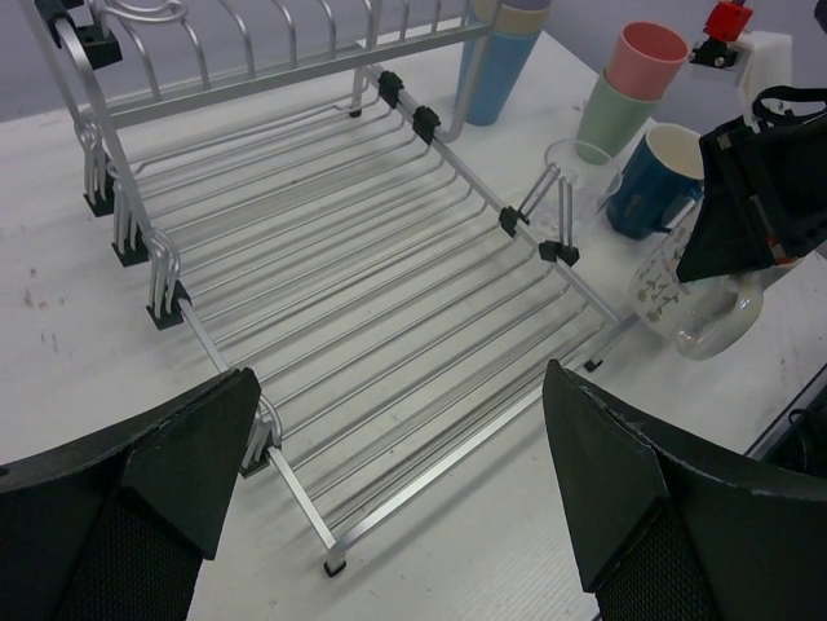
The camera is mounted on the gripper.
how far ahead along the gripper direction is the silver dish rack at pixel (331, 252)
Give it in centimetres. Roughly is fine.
31 centimeters along the approach axis.
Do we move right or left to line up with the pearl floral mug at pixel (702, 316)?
Right!
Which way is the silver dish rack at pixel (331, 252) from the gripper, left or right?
Going by the photo, left.
